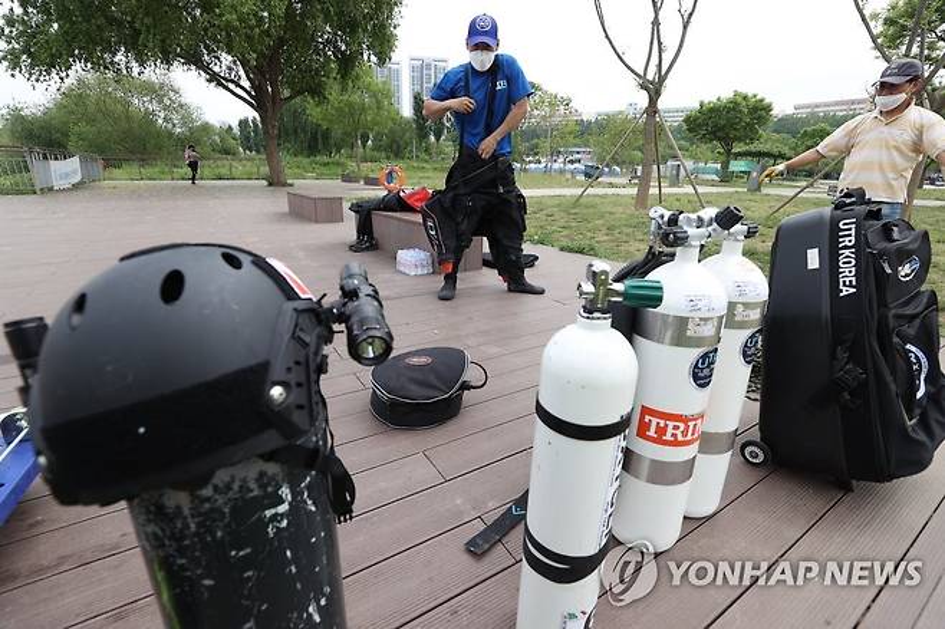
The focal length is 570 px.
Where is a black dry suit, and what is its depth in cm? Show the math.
Pixel: (478, 201)
Edge pixels: (499, 58), (499, 273)
Apparent size = 273 - 58 = 215 px
Physical size ~ 121.6 cm
Distance = focal length * physical size / apparent size = 570 * 121.6 / 215 = 322.4 cm
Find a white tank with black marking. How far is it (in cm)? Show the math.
Pixel: (671, 385)
Edge pixels: (651, 543), (694, 216)
Apparent size = sqrt((694 - 651)**2 + (543 - 216)**2) = 330 px
Physical size ~ 70.8 cm
Distance = focal length * physical size / apparent size = 570 * 70.8 / 330 = 122.3 cm
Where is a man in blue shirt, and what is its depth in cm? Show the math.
Pixel: (481, 161)
Edge pixels: (453, 296), (484, 15)
Apparent size = sqrt((484 - 453)**2 + (296 - 15)**2) = 283 px
Physical size ~ 155.0 cm
Distance = focal length * physical size / apparent size = 570 * 155.0 / 283 = 312.2 cm
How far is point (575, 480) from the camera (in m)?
1.05
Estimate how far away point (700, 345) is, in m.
1.19
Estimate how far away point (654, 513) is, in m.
1.32
